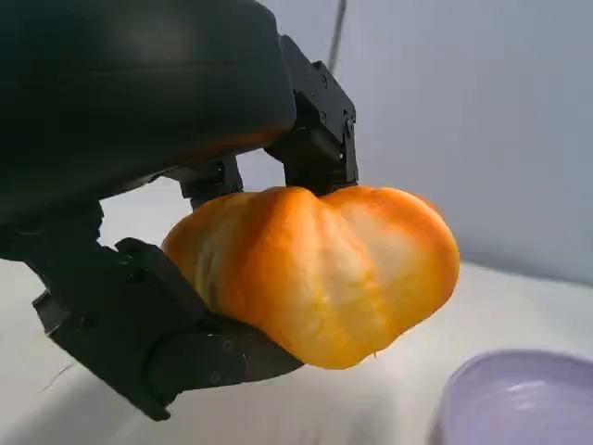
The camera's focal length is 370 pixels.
Query: Pixel (27, 339) is less than 29 centimeters from camera, true? Return a boolean.
Result: true
Query: How far is pixel (314, 38) from me, looking through this camera? Use centimeters. Just the number.
Result: 37.5
Query: From this vantage point, how far off is pixel (41, 375)? Use centimeters. Just the number.
Result: 17.3
Query: how far away is pixel (442, 336) from the camera in this shot
Use centimeters. Just the number.
Result: 26.9
Query: Q: distance between pixel (442, 336) and pixel (27, 339)? Use centimeters. Just the number.
Result: 26.3
Query: Tell me the distance from the viewpoint to pixel (18, 322). Use centimeters. Just the number.
Result: 20.2
Query: Pixel (496, 339) vs pixel (510, 120): is the first one nearer the camera? Return a boolean.
Result: true
